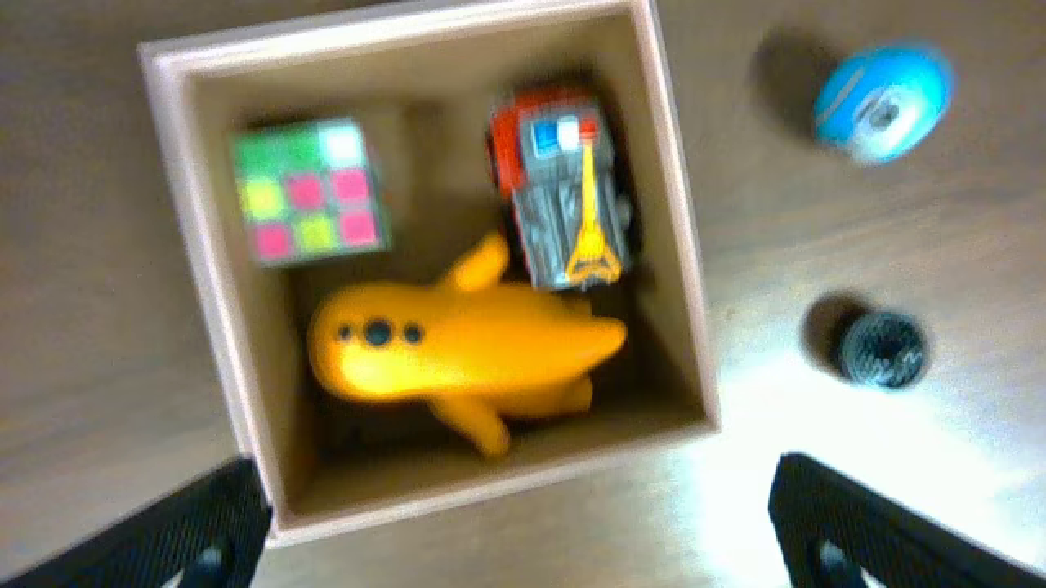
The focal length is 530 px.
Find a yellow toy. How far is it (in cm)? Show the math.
Location: (481, 345)
Endpoints: (361, 285), (588, 405)
Apparent span = √((588 - 361)² + (405 - 285)²) = 257 px
Physical span ≈ 12.6 cm
Distance from the camera = focal length · physical span / apparent span = 530 · 12.6 / 257 = 26.0 cm
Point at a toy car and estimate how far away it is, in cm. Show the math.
Location: (549, 146)
Endpoints: (511, 204), (612, 175)
Apparent span = √((612 - 511)² + (204 - 175)²) = 105 px
Physical span ≈ 5.1 cm
Distance from the camera = focal length · physical span / apparent span = 530 · 5.1 / 105 = 25.7 cm
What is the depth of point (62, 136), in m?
0.28
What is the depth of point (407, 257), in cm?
30.3
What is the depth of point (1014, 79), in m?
0.34
